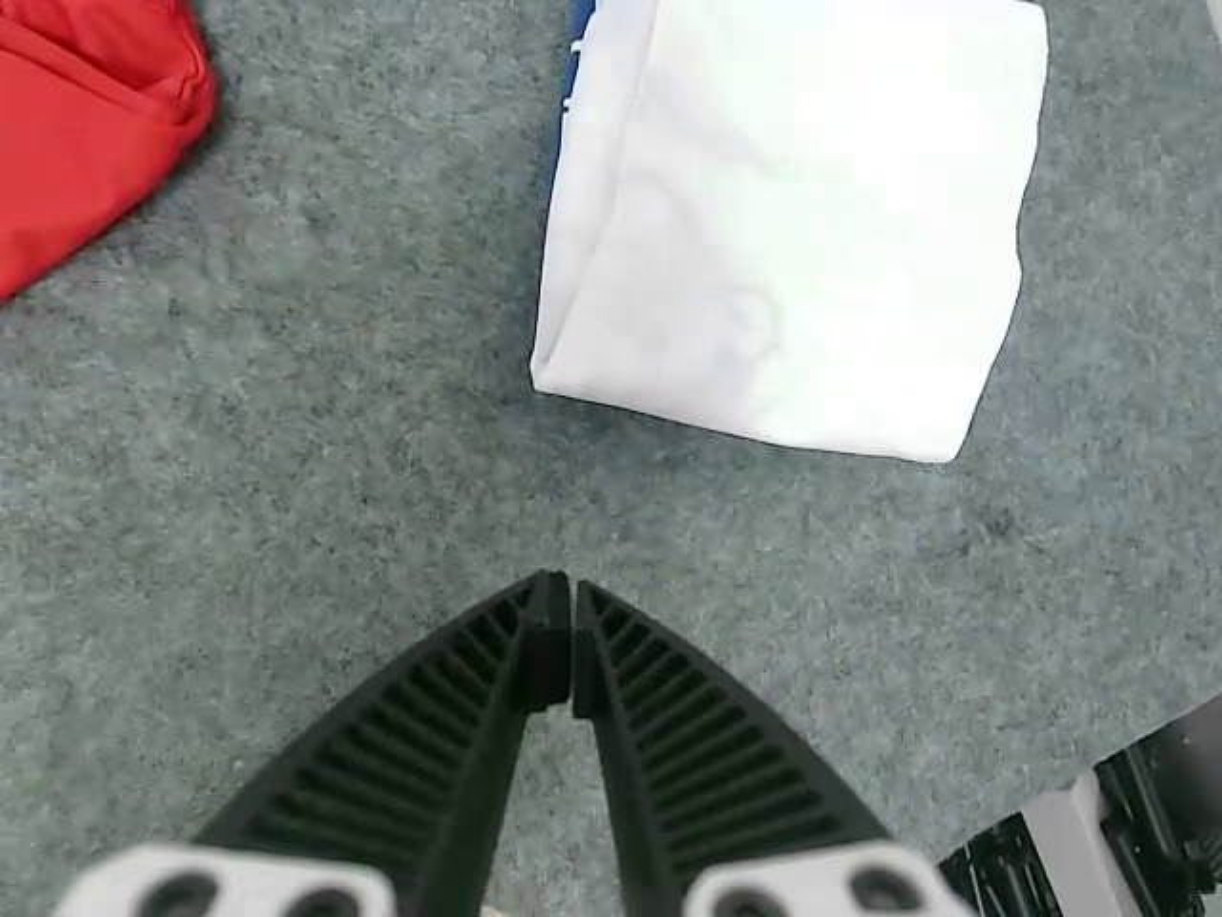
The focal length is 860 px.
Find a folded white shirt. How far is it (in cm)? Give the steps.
Location: (802, 213)
Opposite edges: (554, 181), (1016, 237)
Apparent size = sqrt((1016 - 554)^2 + (237 - 181)^2) = 465 px
True size: about 15.1 cm
Distance from the camera = focal length * true size / apparent size = 860 * 15.1 / 465 = 27.9 cm
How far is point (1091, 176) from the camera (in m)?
0.35
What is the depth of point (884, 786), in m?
0.30
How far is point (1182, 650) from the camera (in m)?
0.34
